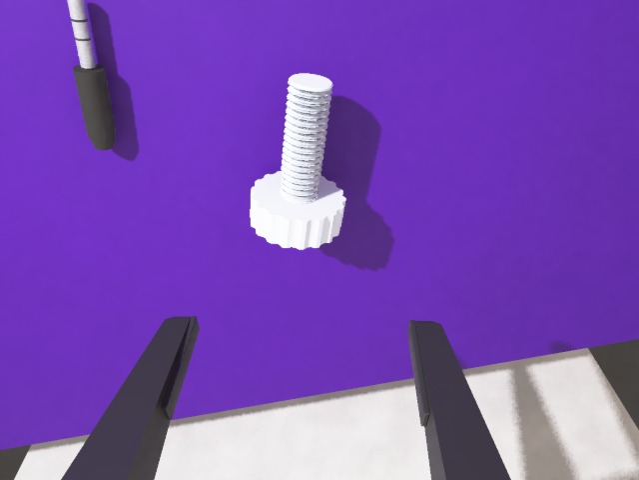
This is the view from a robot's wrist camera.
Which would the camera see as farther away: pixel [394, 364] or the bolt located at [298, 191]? pixel [394, 364]
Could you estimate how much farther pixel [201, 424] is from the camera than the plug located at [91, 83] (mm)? 452
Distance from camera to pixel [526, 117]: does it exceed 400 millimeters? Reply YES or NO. NO.
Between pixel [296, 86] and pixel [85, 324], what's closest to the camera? pixel [296, 86]
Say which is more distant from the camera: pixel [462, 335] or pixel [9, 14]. pixel [462, 335]
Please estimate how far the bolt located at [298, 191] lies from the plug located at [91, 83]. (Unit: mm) 105
